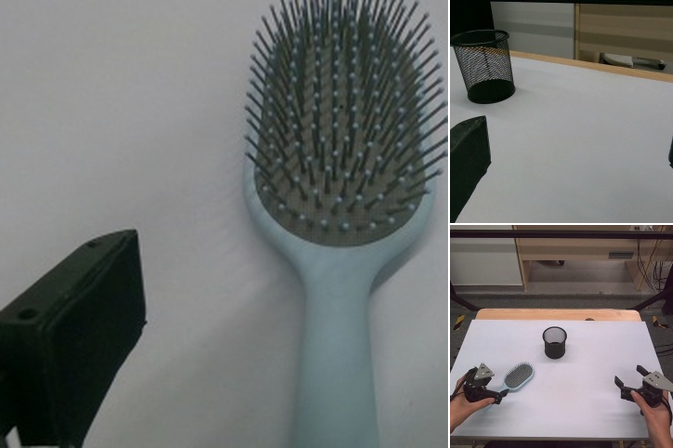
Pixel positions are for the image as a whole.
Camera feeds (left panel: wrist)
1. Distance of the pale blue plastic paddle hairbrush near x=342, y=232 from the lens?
13.0cm.
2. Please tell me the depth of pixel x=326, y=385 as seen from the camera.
11.4cm.
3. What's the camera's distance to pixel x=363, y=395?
11.3cm.
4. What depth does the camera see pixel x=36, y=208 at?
17.9cm.
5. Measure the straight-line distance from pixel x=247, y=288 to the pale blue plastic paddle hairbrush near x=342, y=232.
4.1cm.
